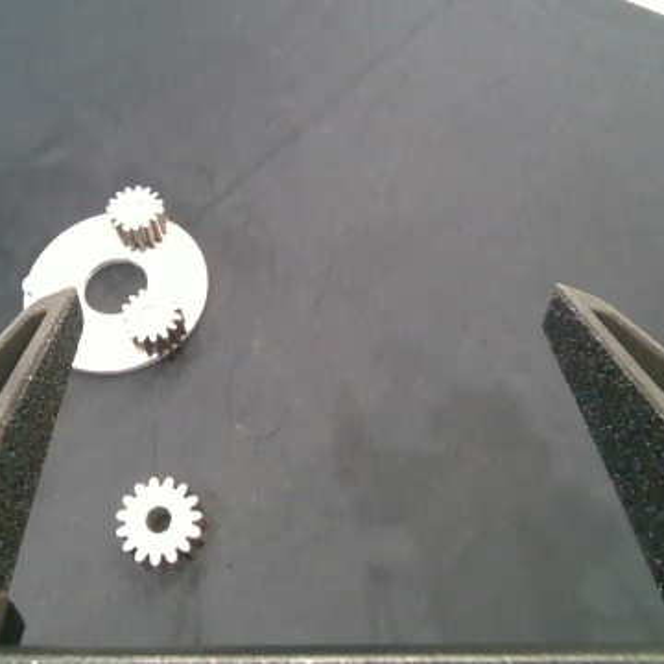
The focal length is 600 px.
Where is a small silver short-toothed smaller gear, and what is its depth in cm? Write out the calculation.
Location: (137, 205)
Endpoints: (125, 189), (154, 246)
Span in the image = √((154 − 125)² + (246 − 189)²) = 64 px
Actual span ≈ 4.9 cm
Distance from the camera = focal length × actual span / span in the image = 600 × 4.9 / 64 = 45.9 cm
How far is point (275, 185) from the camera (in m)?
0.497
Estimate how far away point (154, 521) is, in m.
0.359
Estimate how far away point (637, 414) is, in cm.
9.3
